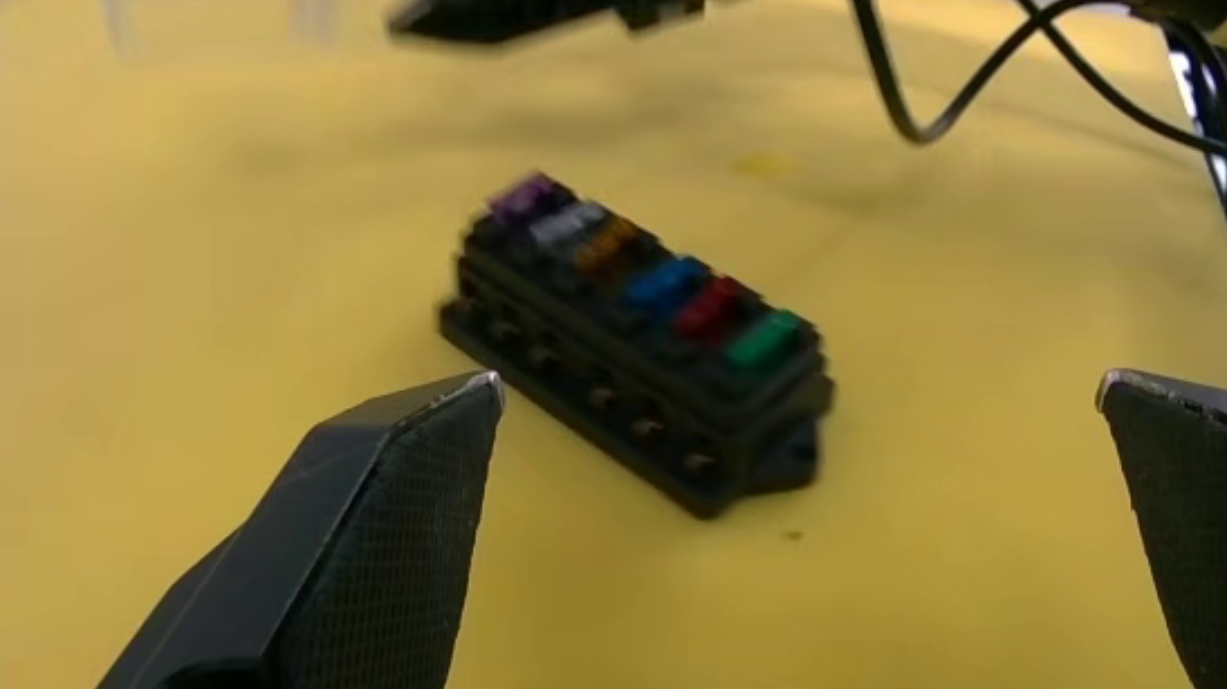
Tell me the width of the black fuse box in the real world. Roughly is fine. 5 cm
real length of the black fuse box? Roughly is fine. 10 cm
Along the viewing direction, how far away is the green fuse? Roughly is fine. 20 cm
